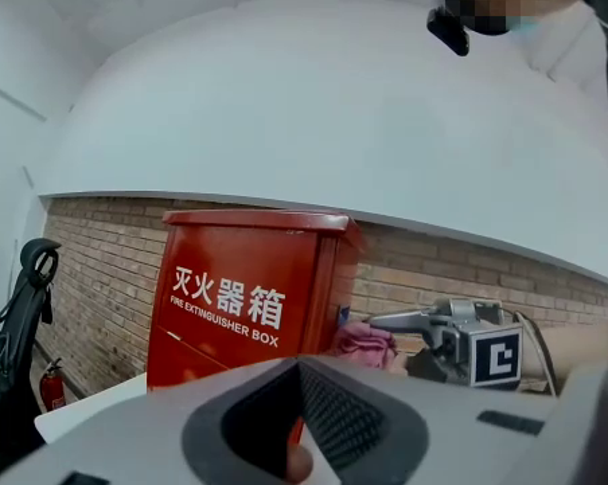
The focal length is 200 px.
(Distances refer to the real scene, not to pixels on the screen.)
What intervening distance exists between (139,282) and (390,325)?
106.3 centimetres

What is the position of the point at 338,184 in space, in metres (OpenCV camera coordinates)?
(0.106, -0.180, 0.615)

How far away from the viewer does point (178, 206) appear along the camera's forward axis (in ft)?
2.78

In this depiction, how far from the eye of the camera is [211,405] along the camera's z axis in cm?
5.6

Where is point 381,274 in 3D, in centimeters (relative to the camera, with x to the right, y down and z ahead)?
(27.5, 11.3, 68.9)

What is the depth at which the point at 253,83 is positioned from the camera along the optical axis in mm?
729

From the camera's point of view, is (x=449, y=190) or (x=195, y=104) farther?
(x=195, y=104)

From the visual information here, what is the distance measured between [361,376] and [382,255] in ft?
2.20

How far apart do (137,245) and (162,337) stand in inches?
31.45

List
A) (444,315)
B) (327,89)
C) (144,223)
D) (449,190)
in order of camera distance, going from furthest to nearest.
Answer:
(144,223) → (327,89) → (449,190) → (444,315)

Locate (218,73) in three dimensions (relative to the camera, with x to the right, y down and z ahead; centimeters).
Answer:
(-39.8, -82.2, 77.3)

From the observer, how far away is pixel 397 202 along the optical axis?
0.59 metres

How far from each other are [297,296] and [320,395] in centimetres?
14.1

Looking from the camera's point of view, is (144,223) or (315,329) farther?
(144,223)

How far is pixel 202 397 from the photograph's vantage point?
61 millimetres

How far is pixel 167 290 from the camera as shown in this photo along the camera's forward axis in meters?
0.32

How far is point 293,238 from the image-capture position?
23.7 centimetres

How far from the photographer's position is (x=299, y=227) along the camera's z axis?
0.23 meters

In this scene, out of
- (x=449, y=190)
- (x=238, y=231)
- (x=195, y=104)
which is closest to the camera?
(x=238, y=231)

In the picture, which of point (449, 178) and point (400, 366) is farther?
point (449, 178)

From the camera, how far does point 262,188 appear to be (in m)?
0.64

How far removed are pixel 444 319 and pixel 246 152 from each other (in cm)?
72.1

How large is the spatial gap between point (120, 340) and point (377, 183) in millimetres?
1355
